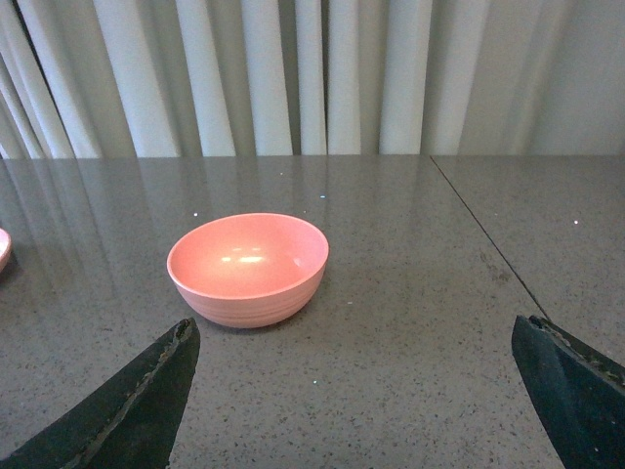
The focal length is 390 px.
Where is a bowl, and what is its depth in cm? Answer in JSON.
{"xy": [248, 270], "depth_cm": 38.9}
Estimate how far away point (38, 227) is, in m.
0.483
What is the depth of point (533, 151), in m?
0.736
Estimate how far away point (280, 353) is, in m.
0.300
